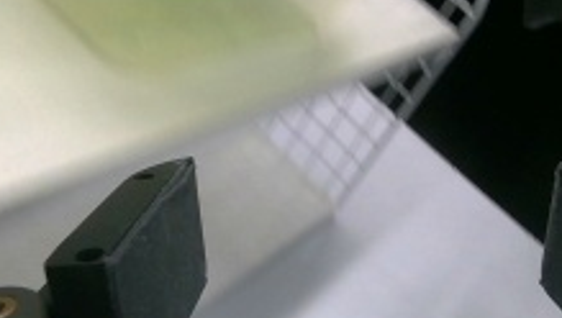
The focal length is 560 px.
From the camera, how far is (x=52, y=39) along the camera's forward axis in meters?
0.206

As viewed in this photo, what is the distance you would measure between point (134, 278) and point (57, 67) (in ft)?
0.450

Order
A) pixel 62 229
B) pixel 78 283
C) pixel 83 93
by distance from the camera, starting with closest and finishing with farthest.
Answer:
pixel 78 283, pixel 83 93, pixel 62 229

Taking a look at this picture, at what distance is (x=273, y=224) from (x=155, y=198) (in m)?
0.350

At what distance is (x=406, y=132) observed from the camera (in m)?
0.635

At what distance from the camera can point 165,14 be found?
0.206m

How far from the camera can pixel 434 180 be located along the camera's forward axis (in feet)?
1.932

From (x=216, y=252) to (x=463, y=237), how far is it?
0.268m

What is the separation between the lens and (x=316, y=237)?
1.508 feet

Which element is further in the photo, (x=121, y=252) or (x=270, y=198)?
(x=270, y=198)

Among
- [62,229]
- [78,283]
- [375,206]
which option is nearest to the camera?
[78,283]

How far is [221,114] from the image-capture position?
213 millimetres

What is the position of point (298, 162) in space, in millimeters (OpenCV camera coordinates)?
(17, 4, 499)

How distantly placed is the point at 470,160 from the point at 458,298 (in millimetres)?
429

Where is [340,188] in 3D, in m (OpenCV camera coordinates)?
(0.056, 0.028, 0.515)

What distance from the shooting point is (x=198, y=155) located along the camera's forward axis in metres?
0.456

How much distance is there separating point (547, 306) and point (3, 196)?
512 millimetres

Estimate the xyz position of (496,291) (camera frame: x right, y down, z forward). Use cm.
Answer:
(20.4, 12.5, 50.1)

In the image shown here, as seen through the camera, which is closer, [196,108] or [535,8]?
[196,108]

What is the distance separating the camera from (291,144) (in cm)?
53.4

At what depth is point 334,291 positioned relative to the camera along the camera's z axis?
426 millimetres

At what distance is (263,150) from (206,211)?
0.312ft

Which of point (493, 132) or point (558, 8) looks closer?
point (558, 8)
